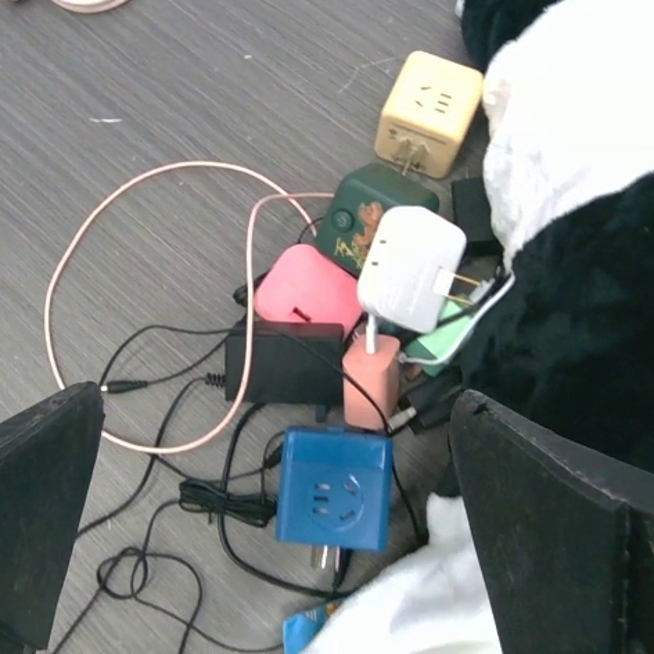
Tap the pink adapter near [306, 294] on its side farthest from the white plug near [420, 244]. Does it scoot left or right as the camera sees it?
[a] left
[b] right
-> b
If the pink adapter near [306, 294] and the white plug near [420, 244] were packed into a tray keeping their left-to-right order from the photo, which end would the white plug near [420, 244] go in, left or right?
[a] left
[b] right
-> b
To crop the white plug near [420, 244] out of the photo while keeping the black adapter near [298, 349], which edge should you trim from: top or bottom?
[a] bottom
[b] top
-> b
